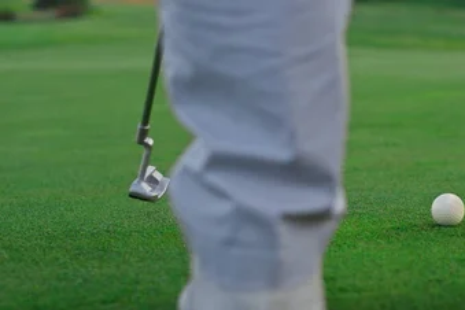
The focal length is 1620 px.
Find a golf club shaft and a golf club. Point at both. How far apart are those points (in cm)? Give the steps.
Golf club shaft: pixel (151, 92), depth ≈ 192.9 cm
Golf club: pixel (147, 172), depth ≈ 207.4 cm
Offset across the image ≈ 9.5 cm
Depth offset = 207.4 − 192.9 = 14.5 cm
Straight-line distance = √(offset across the image² + depth offset²) = √(9.5² + 14.5²) = 17.3 cm
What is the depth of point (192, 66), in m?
1.512
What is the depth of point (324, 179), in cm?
153.0
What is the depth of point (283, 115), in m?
1.492
